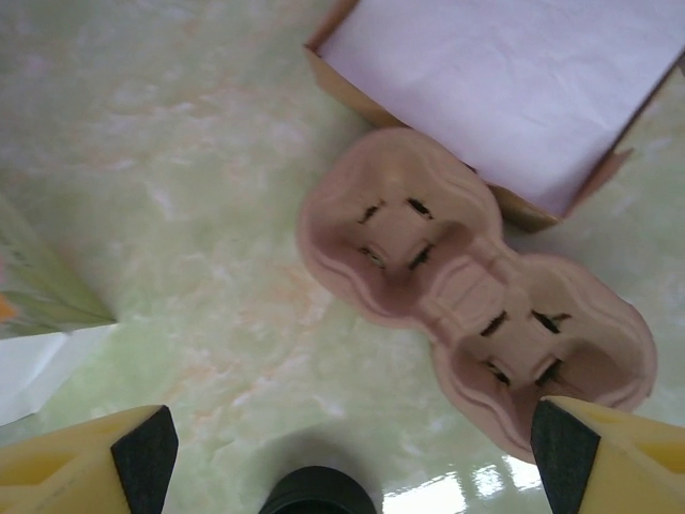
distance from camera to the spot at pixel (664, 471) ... 2.4 inches
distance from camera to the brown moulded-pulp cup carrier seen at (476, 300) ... 9.2 inches
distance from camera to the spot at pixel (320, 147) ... 12.9 inches
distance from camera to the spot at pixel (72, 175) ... 14.1 inches
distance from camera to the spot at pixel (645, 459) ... 2.5 inches
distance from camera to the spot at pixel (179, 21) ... 13.7 inches
